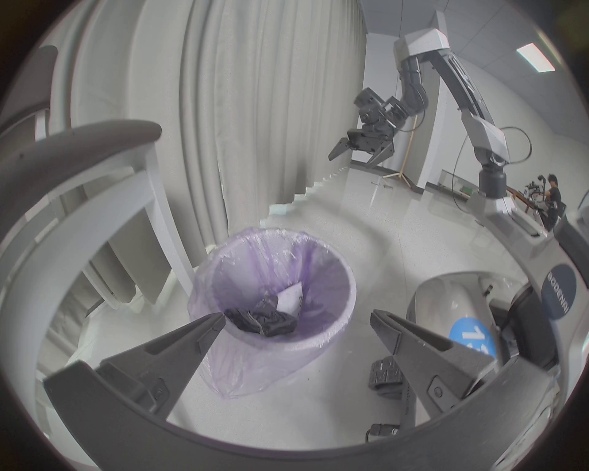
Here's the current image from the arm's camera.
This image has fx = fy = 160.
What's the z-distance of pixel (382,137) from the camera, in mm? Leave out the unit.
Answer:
274
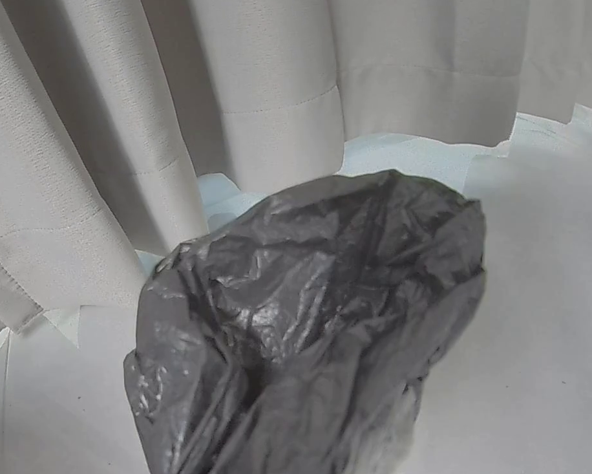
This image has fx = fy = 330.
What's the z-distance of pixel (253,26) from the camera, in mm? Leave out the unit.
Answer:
231
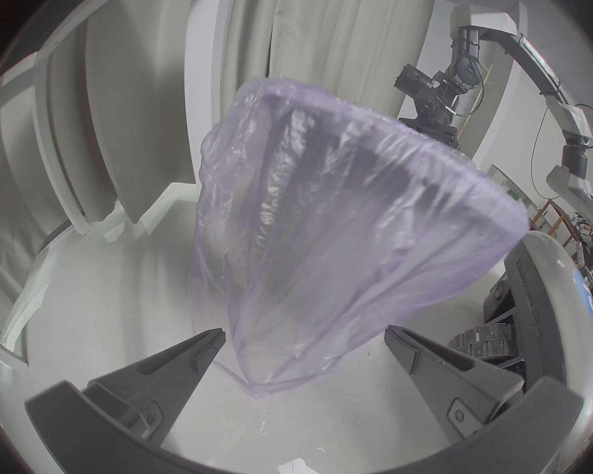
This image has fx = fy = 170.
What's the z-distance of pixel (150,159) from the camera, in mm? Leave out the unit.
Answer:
269
